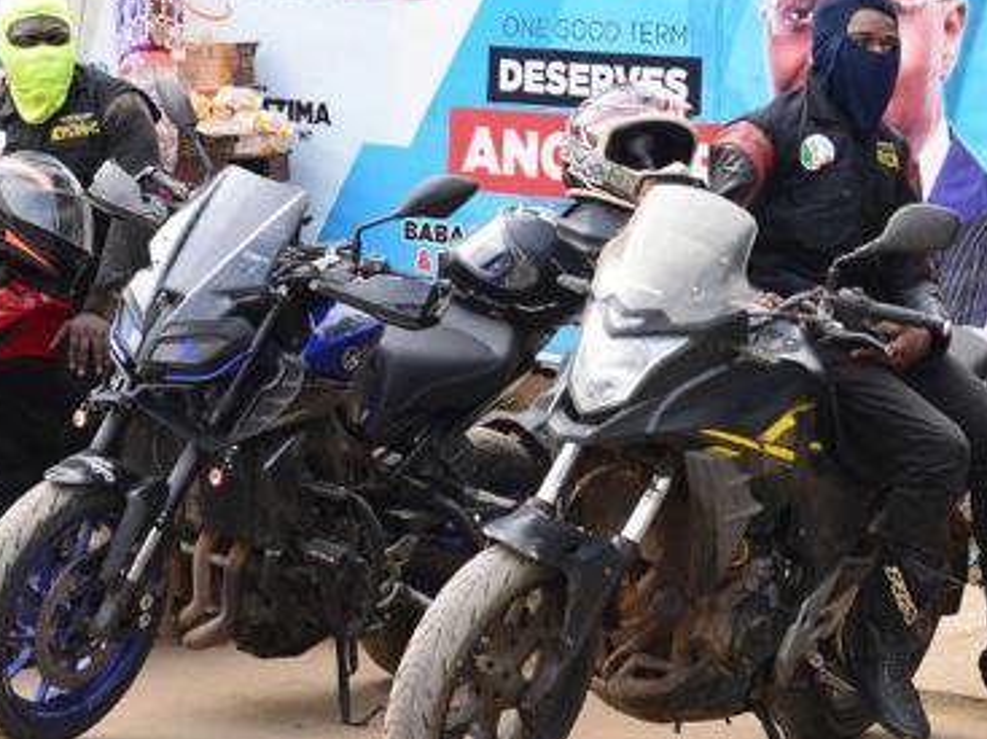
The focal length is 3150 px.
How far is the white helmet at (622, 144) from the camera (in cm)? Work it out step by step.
Opposite edges: (561, 148), (699, 148)
Physical size ≈ 31.2 cm
Size in the image = 699 − 561 = 138 px
Distance from the camera = focal length × physical size ÷ size in the image = 3150 × 31.2 ÷ 138 = 712.2 cm
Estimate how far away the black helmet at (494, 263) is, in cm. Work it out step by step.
Opposite edges: (441, 263), (563, 264)
Physical size ≈ 28.0 cm
Size in the image = √((563 − 441)² + (264 − 263)²) = 122 px
Distance from the camera = focal length × physical size ÷ size in the image = 3150 × 28.0 ÷ 122 = 723.0 cm
